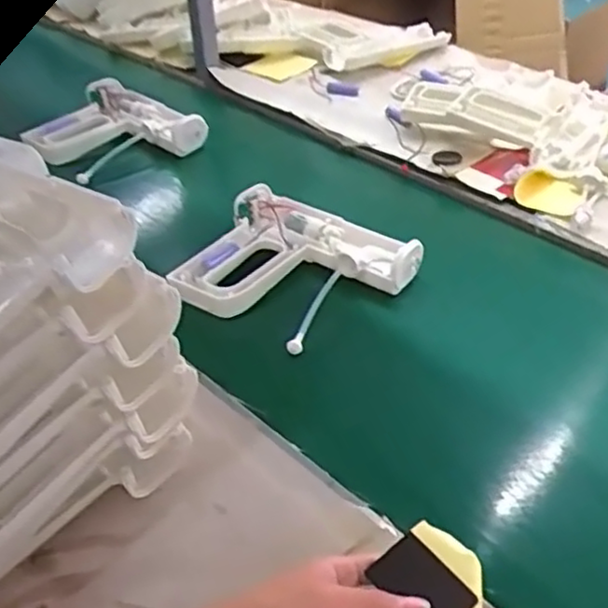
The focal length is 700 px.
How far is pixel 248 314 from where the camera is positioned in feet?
2.35

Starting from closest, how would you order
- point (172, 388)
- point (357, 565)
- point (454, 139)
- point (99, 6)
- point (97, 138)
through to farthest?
point (357, 565) → point (172, 388) → point (454, 139) → point (97, 138) → point (99, 6)

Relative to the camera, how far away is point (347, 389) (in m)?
0.63

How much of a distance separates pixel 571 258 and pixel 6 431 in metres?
0.57

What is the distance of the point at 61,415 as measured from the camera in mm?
473

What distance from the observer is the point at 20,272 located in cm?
44.0

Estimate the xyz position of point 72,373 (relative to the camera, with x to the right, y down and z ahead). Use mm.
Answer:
(-150, 45, 455)

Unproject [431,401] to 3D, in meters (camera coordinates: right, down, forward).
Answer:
(0.107, 0.082, 0.589)

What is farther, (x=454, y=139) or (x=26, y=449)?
(x=454, y=139)

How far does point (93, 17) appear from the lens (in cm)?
123.8

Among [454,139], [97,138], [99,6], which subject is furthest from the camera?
[99,6]

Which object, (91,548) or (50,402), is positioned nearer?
(50,402)

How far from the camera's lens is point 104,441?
1.658 feet

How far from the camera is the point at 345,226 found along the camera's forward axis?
0.77 metres

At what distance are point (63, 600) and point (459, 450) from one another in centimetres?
31.2

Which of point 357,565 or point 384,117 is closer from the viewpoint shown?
point 357,565

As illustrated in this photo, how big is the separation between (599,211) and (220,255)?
43.1 centimetres

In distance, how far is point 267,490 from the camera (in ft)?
1.77

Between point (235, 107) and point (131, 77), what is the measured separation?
0.807 feet

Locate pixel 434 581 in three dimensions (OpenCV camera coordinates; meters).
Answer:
(0.080, 0.171, 0.429)

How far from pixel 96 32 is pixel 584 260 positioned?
0.97 meters

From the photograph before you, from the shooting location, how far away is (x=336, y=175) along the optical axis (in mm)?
1014

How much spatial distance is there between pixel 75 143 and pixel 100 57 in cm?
36.3
